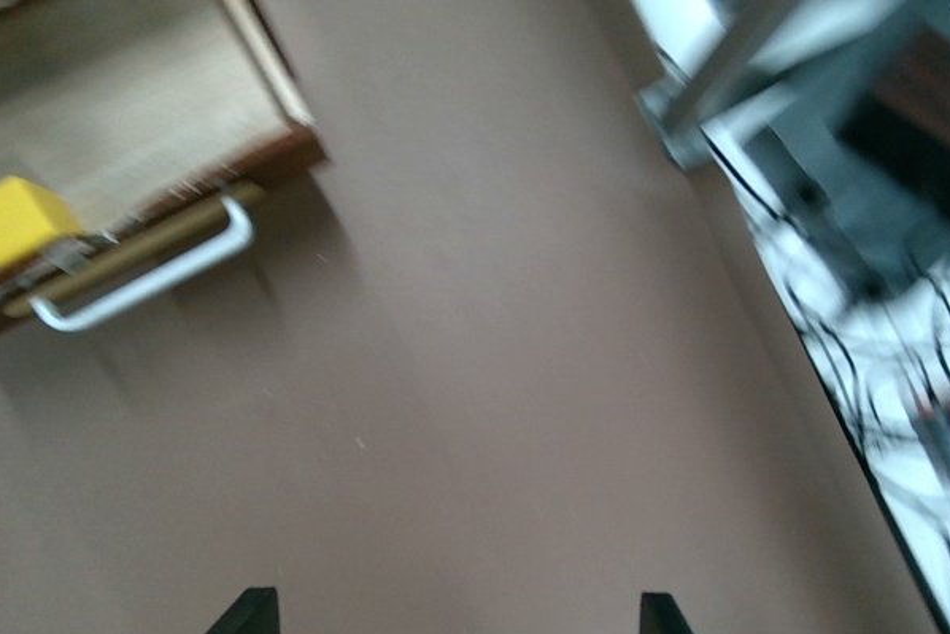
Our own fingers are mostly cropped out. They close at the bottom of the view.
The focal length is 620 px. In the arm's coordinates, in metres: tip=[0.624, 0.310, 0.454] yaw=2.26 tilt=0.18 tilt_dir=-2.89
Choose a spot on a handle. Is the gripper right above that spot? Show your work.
Handle: at (221, 247)
Going straight down, the gripper lands at: (456, 465)
Gap right in the picture ≈ -0.179 m
Gap up in the picture ≈ 0.181 m
Picture right, in the arm's axes = (cos(yaw), sin(yaw)) = (cos(2.26), sin(2.26)) = (-0.636, 0.772)
Picture up, in the arm's axes = (-sin(yaw), cos(yaw)) = (-0.772, -0.636)
Move = gap right × picture right + gap up × picture up = -0.179 × (-0.636, 0.772) + 0.181 × (-0.772, -0.636) = (-0.026, -0.253) m
New position = tip + move = (0.624, 0.310) + (-0.026, -0.253) = (0.598, 0.057) m
Distance to move = √((-0.026)² + (-0.253)²) = 0.254 m
Lined up (within 0.02 m)? 0.254 ≥ 0.02, so no
